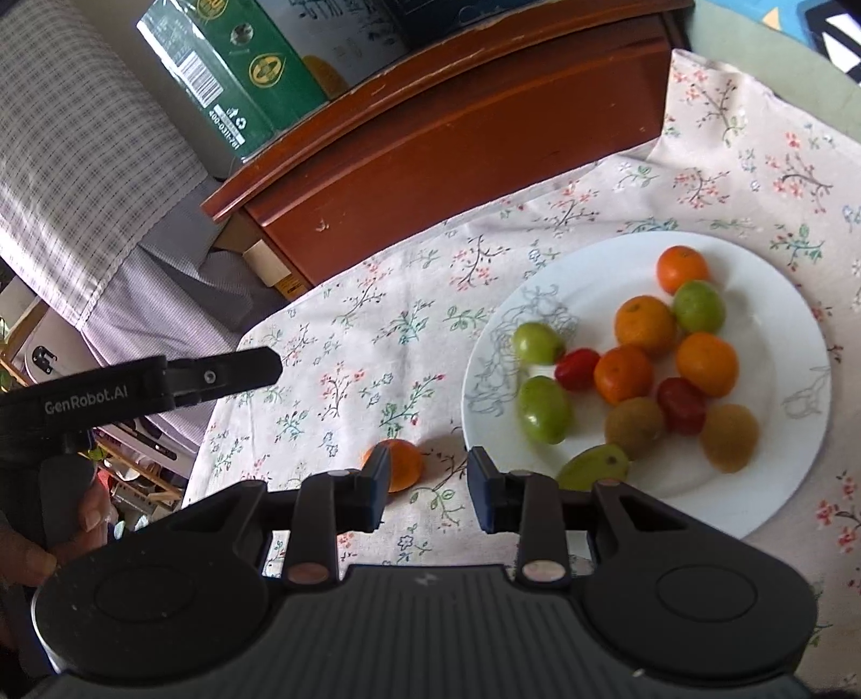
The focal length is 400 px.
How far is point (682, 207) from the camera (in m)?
0.24
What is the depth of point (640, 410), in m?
0.15
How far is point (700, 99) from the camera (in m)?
0.20
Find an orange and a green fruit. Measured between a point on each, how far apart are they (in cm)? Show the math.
Orange: pixel (706, 360), depth ≈ 14.4 cm
Green fruit: pixel (545, 411), depth ≈ 18.0 cm
Difference in the image plane ≈ 7.1 cm
Depth difference = 18.0 - 14.4 = 3.6 cm
Total distance = sqrt(difference in the image plane^2 + depth difference^2) = sqrt(7.1^2 + 3.6^2) = 8.0 cm
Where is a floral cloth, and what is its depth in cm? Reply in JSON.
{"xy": [375, 348], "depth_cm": 32.0}
